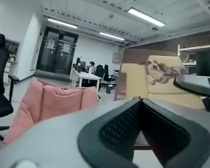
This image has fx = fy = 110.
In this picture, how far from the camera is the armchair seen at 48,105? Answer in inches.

In camera coordinates, the armchair seen at 48,105 has a depth of 42.8 inches.

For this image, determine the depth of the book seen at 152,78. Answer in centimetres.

In this image, the depth of the book seen at 152,78 is roughly 22.8 centimetres.

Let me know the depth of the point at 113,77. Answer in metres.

The camera is separated from the point at 113,77 by 5.611 metres.

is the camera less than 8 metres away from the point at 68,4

Yes

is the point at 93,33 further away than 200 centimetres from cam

Yes

